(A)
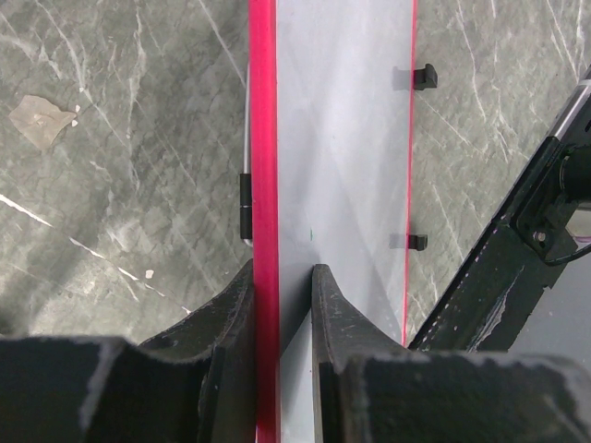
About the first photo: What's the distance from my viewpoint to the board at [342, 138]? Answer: Somewhere near 16.4 cm.
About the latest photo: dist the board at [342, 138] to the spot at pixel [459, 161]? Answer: My estimate is 28.4 cm.
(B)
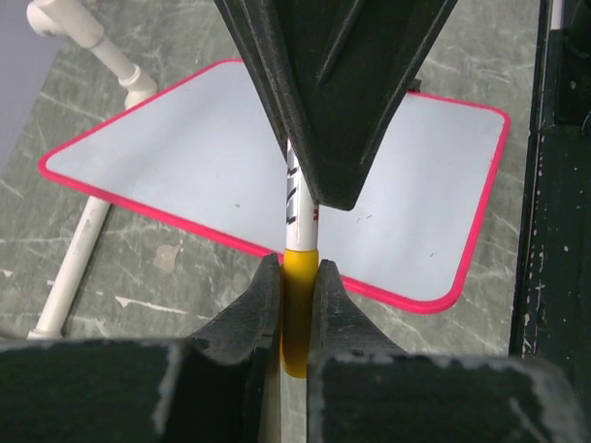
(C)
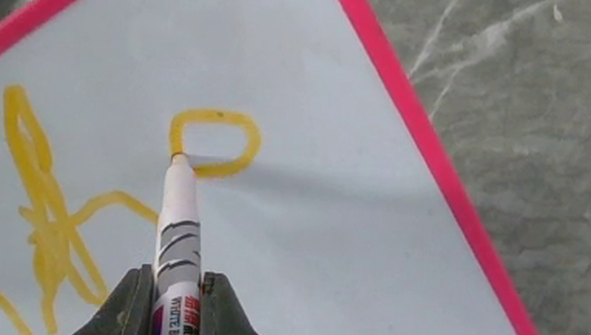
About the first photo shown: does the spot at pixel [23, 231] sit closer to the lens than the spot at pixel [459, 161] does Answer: yes
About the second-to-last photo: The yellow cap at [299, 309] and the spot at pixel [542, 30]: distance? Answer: I get 48.3 cm.
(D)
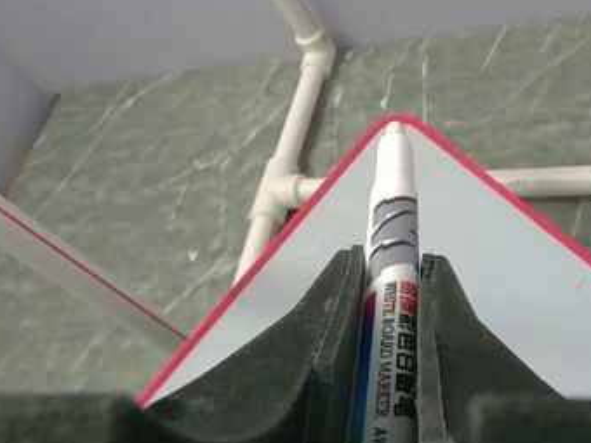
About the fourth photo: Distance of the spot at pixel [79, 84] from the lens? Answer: 107.5 cm.
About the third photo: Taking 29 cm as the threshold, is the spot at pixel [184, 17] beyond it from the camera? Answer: no
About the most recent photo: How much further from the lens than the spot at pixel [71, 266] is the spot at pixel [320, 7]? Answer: The spot at pixel [320, 7] is 30.0 cm farther back.
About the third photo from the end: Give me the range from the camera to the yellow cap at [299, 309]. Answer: The yellow cap at [299, 309] sits about 12.5 cm away.
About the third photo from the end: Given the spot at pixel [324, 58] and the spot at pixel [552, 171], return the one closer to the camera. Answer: The spot at pixel [324, 58] is closer.
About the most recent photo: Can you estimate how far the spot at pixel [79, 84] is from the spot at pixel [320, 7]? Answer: I get 40.7 cm.
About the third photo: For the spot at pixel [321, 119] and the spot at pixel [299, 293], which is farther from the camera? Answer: Farther: the spot at pixel [299, 293]
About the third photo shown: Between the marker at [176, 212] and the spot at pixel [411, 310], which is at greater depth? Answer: Looks like the spot at pixel [411, 310].
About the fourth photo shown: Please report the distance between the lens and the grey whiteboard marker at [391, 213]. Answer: 14.5 cm from the camera.
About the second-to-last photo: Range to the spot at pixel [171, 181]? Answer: 16.4 cm or so.
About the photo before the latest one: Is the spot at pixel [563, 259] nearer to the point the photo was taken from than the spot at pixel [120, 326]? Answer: no
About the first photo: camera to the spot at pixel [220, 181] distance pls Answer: 32.2 cm from the camera.
